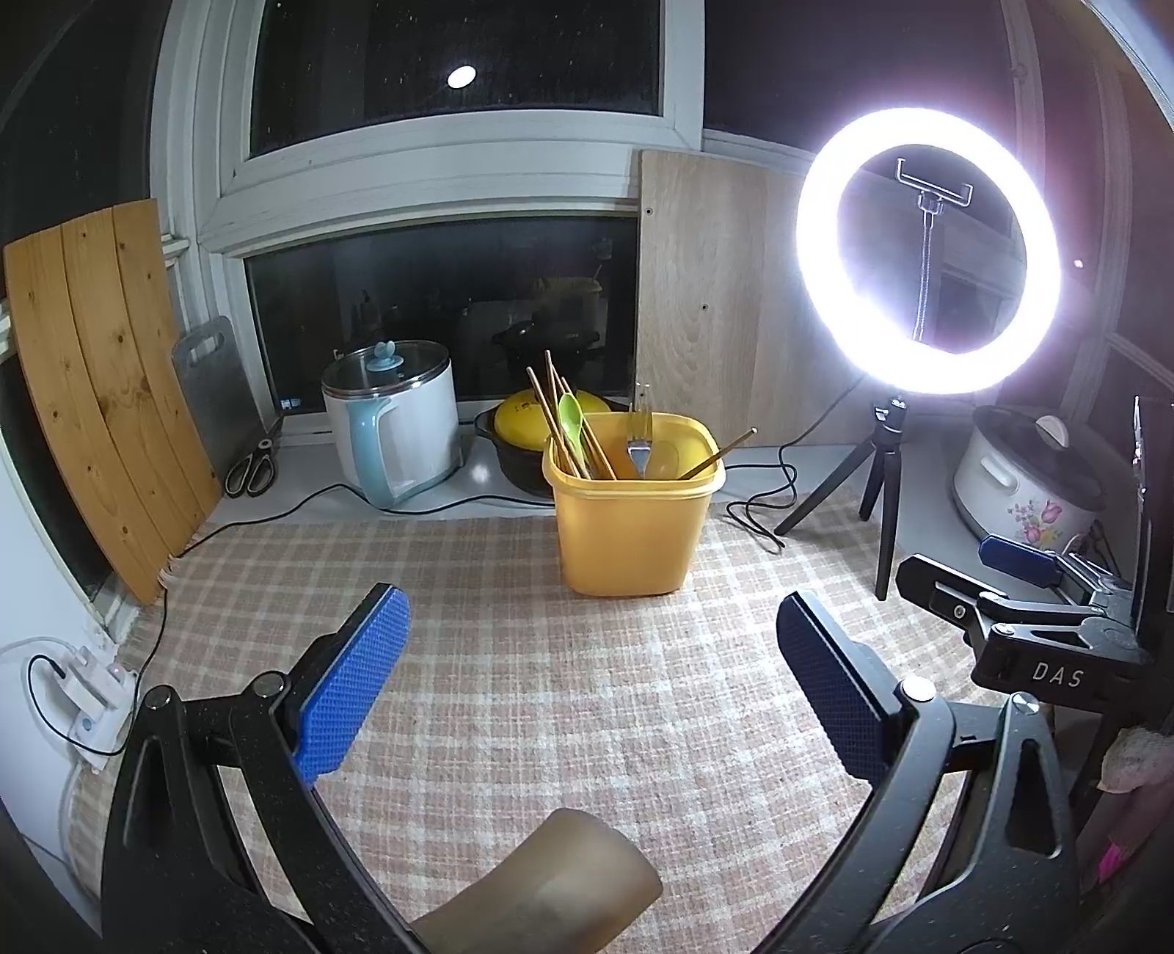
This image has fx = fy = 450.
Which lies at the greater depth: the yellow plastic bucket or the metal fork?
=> metal fork
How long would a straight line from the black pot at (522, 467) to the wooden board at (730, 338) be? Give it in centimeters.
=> 32.4
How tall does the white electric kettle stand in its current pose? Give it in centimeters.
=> 15.1
